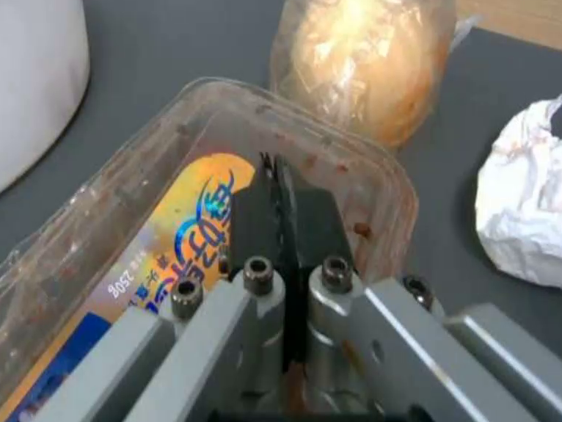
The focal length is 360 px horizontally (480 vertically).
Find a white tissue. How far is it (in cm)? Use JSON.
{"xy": [535, 202], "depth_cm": 13.8}
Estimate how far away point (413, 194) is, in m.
0.170
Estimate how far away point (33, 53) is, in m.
0.171
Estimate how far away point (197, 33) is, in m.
0.270
